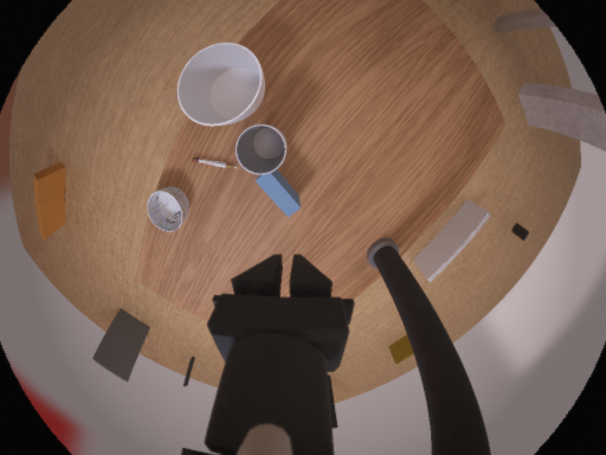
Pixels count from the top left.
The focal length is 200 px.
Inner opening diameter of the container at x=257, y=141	0.068m
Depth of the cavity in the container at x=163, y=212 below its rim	0.041m
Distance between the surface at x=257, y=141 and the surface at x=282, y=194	0.122m
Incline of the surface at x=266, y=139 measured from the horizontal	0°
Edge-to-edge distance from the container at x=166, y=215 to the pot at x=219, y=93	0.175m
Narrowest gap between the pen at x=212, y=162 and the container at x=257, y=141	0.048m
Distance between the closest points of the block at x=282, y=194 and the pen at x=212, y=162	0.049m
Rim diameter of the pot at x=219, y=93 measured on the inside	0.126m
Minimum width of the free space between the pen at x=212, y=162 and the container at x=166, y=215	0.075m
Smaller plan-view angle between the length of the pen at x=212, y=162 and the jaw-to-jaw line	15°
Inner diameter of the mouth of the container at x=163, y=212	0.096m
